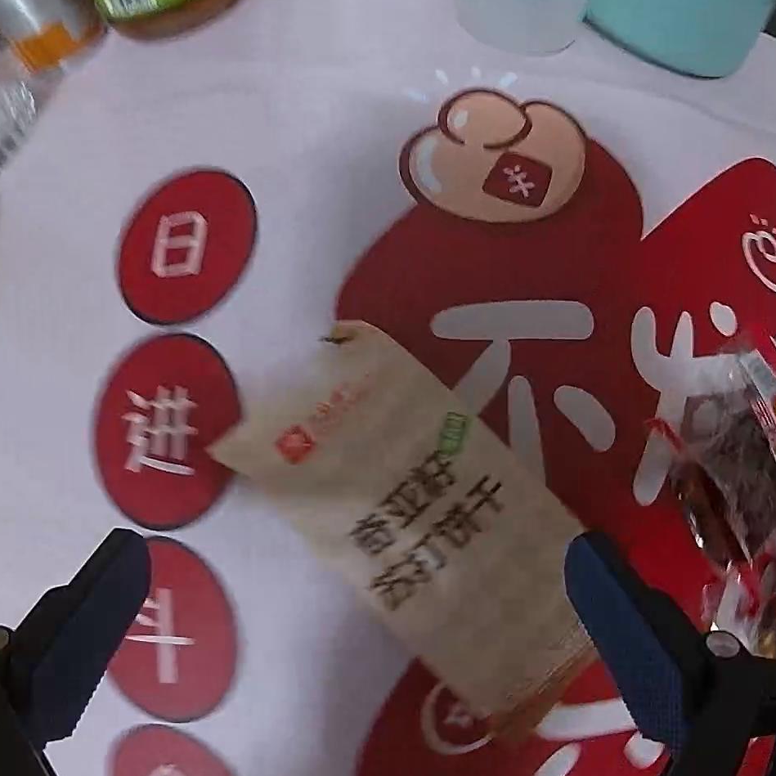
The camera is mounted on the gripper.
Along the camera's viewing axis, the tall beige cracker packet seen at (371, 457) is 139 millimetres out.
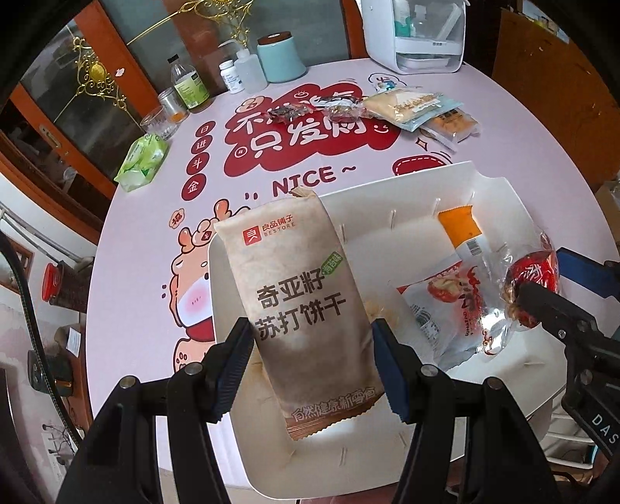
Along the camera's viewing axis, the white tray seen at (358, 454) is 179 millimetres out.
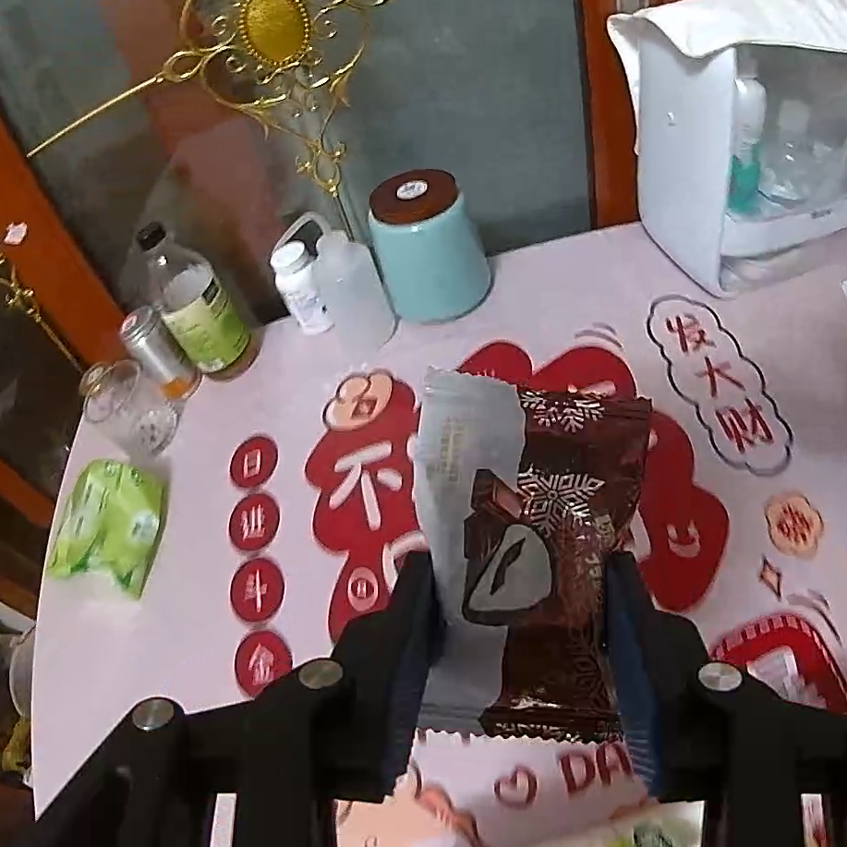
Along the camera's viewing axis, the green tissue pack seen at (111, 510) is 443 millimetres out.
